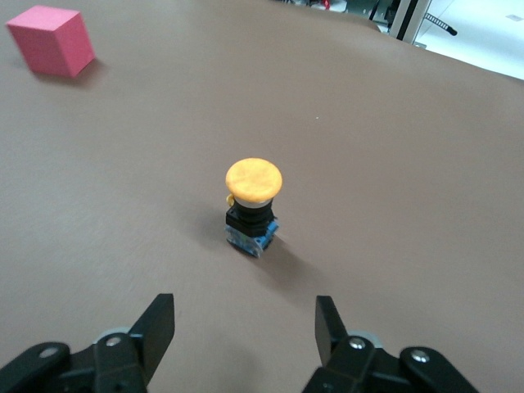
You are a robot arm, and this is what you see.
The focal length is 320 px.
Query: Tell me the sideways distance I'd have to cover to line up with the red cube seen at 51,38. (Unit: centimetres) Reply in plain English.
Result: Maybe 24 centimetres left.
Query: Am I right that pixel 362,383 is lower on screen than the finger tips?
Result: Yes.
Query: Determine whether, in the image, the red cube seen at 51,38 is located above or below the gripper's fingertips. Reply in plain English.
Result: In the image, the red cube seen at 51,38 is above the gripper's fingertips.
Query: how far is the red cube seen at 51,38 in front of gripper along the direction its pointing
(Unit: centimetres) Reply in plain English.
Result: About 22 centimetres.
